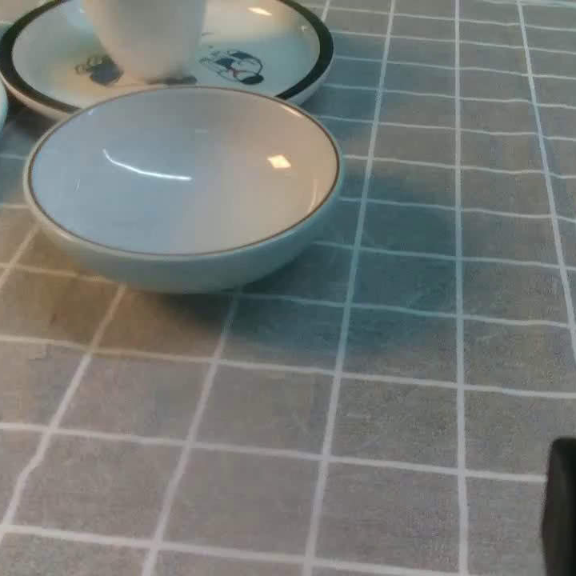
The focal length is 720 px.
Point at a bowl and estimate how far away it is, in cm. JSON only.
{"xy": [182, 184], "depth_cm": 35.1}
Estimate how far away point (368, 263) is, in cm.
33.2
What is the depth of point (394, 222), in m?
0.35
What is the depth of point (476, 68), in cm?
47.3
